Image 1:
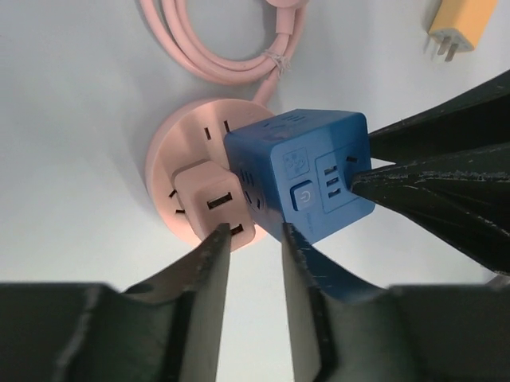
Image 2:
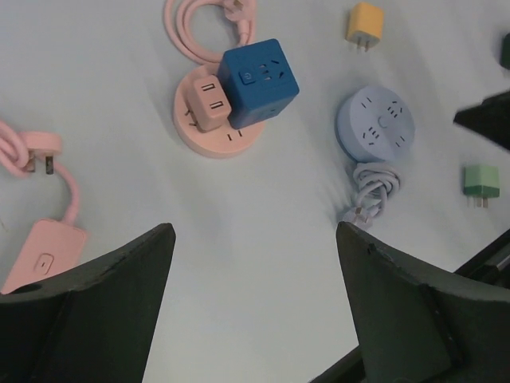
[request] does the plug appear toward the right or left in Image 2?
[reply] right
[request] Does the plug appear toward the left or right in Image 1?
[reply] right
